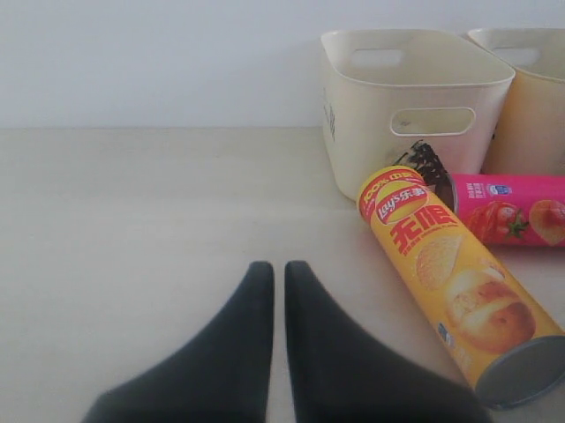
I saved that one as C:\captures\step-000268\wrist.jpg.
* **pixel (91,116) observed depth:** 27.3 inches.
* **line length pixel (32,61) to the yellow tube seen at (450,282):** 25.2 inches.
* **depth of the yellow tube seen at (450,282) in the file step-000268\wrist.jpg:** 12.3 inches.
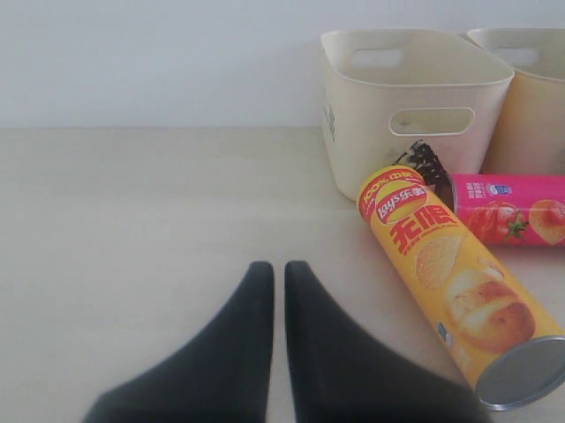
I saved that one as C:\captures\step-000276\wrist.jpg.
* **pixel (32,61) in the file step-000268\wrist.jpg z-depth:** 25.3 inches.
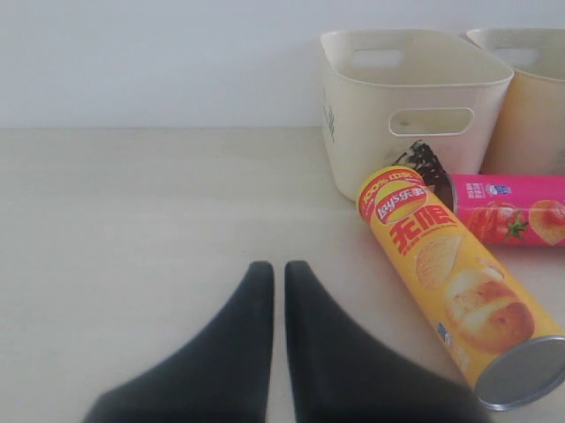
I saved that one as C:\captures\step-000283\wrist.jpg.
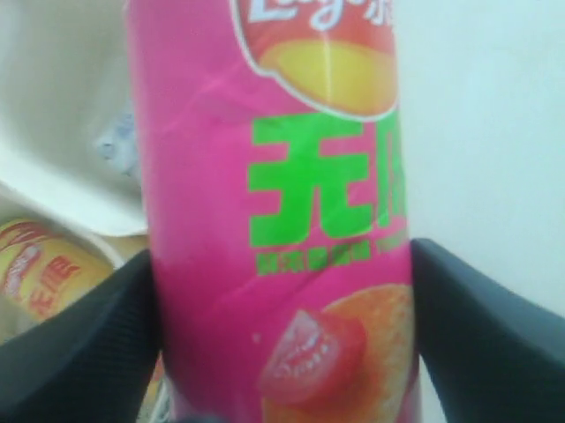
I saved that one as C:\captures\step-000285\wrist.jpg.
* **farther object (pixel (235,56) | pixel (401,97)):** Pixel (401,97).
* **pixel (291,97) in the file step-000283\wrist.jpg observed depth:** 26.5 inches.
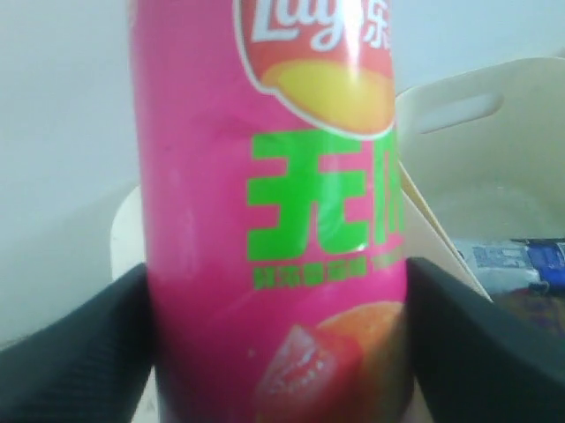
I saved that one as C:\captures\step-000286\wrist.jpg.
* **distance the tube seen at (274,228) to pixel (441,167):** 13.4 inches.
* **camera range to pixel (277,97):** 3.2 inches.
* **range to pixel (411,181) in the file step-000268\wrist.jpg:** 16.1 inches.
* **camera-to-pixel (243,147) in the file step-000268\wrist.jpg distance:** 25.4 inches.
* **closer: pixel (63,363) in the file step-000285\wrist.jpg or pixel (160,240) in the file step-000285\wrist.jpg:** Pixel (63,363) in the file step-000285\wrist.jpg.
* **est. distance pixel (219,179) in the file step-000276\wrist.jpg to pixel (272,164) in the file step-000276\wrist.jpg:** 3.1 inches.
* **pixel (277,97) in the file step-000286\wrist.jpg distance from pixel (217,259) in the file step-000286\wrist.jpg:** 1.3 inches.
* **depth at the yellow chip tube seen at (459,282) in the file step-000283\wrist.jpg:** 12.1 inches.
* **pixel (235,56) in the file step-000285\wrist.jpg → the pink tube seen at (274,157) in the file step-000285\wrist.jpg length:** 0.8 inches.
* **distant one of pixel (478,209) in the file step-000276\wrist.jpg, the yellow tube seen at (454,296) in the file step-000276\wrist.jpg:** Pixel (478,209) in the file step-000276\wrist.jpg.
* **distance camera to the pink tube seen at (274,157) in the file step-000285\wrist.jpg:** 3.3 inches.
